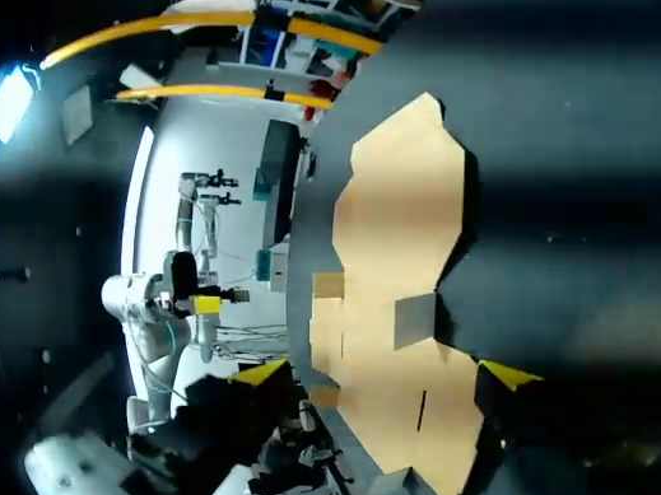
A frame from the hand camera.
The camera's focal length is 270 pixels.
The distance from the camera to point x=330, y=93 comes out to 310 centimeters.
Between point x=406, y=73 and the box at pixel x=401, y=307, the lens is nearest to the box at pixel x=401, y=307.
Seen from the camera, point x=226, y=107 lies at a depth of 298 centimeters.
The camera sees point x=173, y=196 at a depth of 285 centimeters.
Going straight from point x=237, y=101 to the box at pixel x=401, y=307 covers 370 centimeters.
The vector from point x=330, y=93 to point x=601, y=266 has a length of 365 centimeters.
